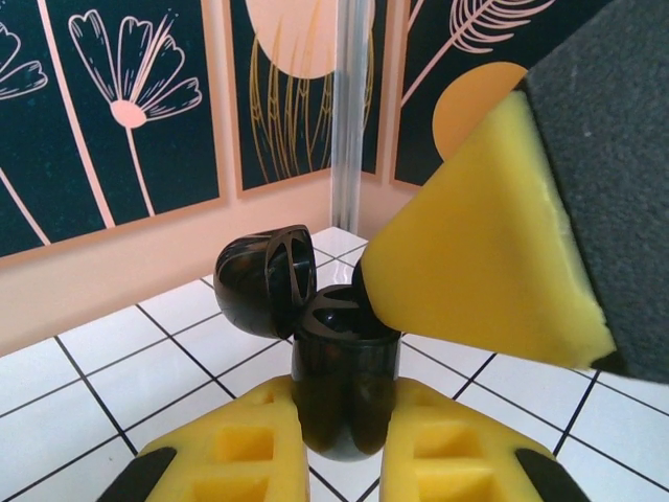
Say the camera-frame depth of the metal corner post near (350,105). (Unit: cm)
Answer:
74.4
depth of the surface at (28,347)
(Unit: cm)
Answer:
48.2
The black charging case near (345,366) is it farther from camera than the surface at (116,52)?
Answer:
nope
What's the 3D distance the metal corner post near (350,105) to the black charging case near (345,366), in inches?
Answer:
28.9
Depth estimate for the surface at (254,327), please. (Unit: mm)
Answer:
76
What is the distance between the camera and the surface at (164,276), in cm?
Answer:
60.5
